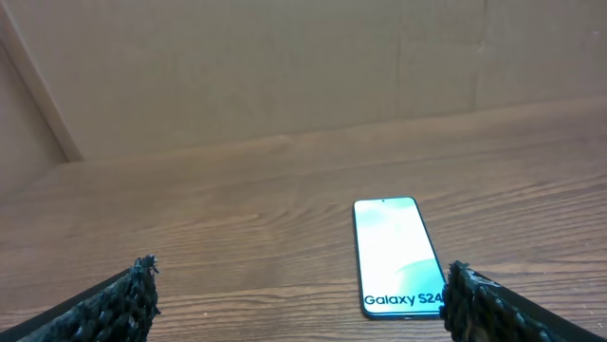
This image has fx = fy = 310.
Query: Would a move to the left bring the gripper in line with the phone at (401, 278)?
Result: No.
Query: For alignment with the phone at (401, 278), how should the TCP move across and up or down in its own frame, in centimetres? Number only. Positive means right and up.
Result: (8.9, -13.8)
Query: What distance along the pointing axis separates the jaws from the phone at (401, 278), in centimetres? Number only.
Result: 13.7
